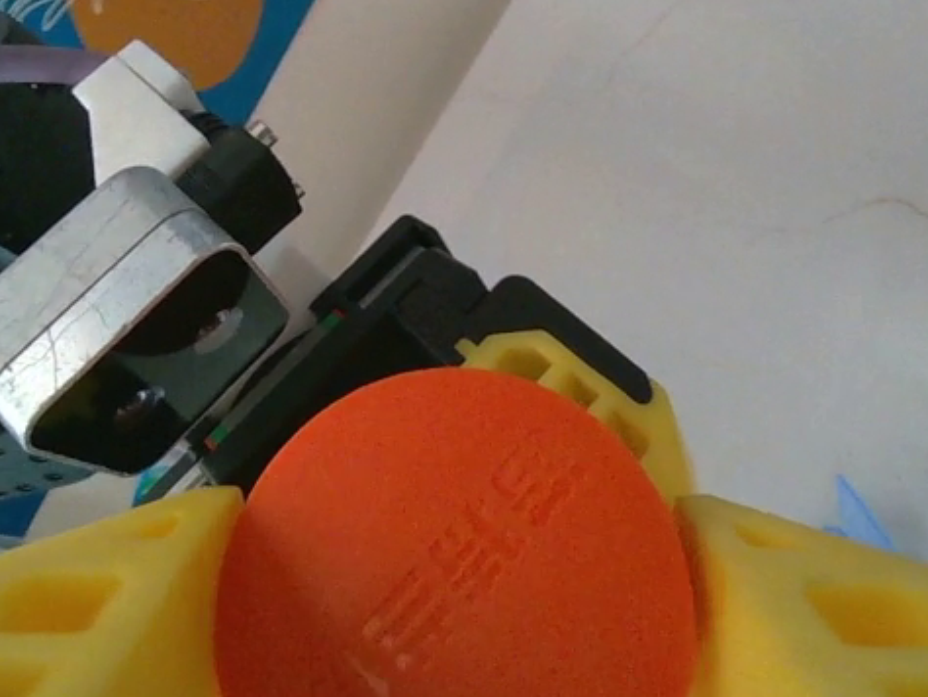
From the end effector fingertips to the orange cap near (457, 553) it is 17 millimeters.
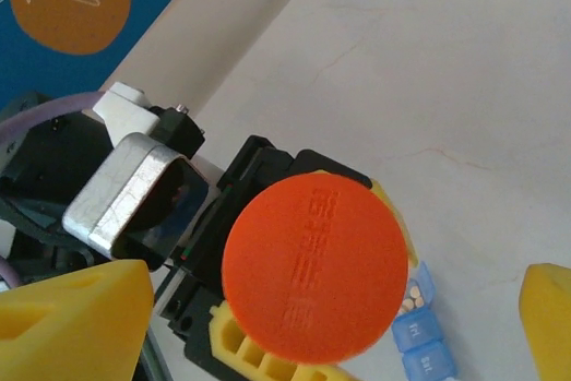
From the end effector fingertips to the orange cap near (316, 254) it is 19 millimeters.
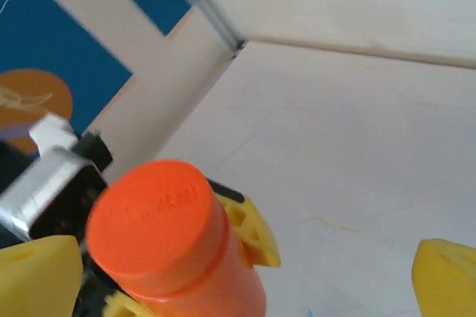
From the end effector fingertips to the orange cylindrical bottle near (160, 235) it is 52 millimeters.
